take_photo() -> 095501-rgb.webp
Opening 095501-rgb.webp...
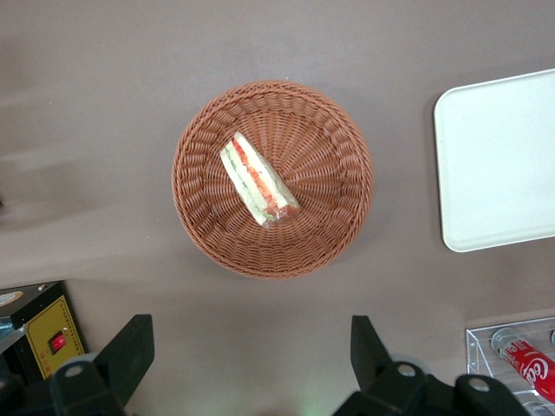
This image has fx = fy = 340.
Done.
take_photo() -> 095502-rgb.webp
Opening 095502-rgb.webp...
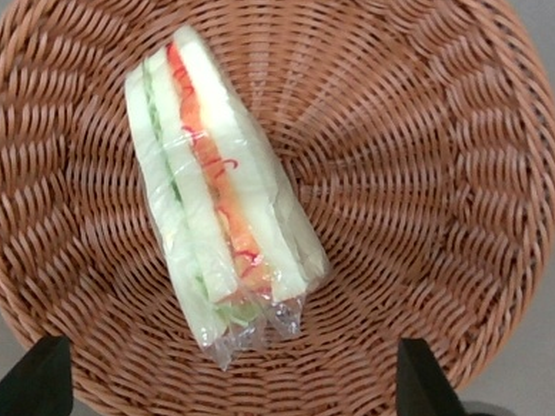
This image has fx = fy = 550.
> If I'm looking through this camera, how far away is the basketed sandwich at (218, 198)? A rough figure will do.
I'd say 22 cm.
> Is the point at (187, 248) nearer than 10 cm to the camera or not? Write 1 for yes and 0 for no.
0
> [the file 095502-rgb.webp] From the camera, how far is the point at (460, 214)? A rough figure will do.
The depth is 31 cm.
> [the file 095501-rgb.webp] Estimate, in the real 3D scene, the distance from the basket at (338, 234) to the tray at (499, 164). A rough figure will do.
28 cm
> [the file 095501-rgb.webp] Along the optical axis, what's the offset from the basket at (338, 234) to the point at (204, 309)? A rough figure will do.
Close to 8 cm.
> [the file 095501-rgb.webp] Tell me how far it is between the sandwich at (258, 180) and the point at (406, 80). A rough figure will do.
approx 28 cm
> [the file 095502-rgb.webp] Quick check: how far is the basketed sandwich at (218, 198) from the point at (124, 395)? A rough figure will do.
I get 15 cm.
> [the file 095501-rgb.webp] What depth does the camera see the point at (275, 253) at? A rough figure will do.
Estimated at 55 cm.
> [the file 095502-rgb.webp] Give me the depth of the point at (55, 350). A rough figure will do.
That's 14 cm.
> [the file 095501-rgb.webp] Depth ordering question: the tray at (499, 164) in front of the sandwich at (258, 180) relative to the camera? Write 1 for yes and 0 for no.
0
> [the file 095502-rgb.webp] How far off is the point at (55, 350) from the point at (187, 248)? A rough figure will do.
It comes to 8 cm.
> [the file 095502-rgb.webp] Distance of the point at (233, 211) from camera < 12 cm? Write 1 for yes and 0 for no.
0
